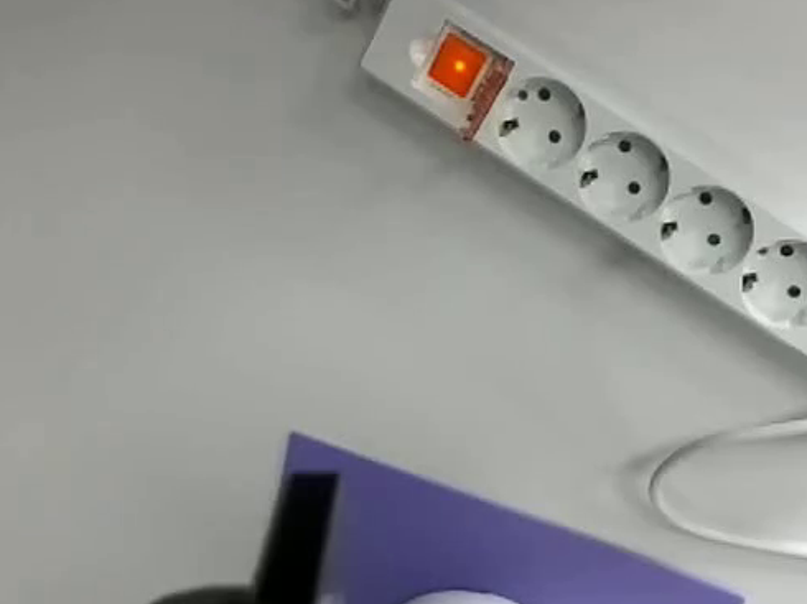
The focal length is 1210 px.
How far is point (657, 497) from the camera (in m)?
0.619
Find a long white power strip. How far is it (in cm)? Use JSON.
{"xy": [450, 63], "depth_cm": 53.0}
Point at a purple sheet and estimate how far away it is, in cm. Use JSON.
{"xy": [420, 540], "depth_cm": 66.9}
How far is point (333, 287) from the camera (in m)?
0.625
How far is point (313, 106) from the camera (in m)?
0.589
